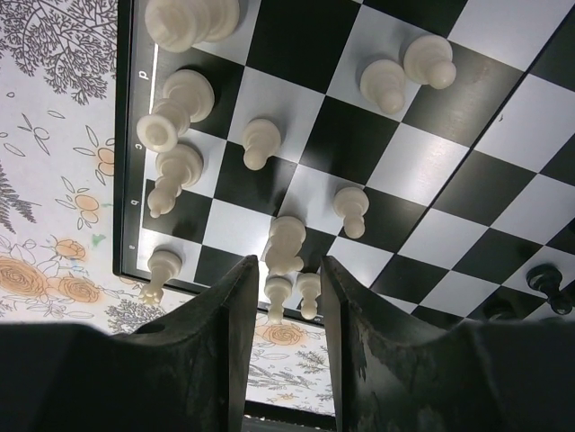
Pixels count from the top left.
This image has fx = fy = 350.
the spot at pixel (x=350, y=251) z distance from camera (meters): 0.182
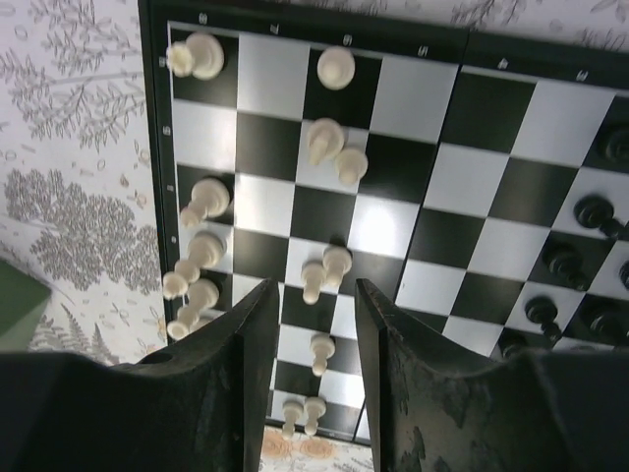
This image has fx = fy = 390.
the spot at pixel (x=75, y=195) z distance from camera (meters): 0.238
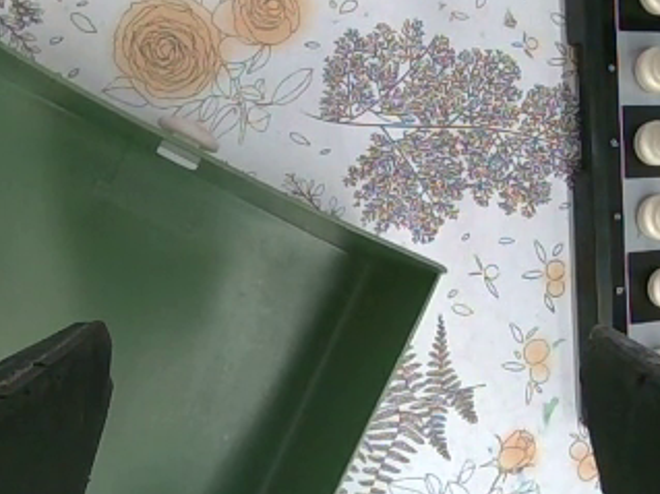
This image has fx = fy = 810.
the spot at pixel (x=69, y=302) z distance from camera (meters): 0.290
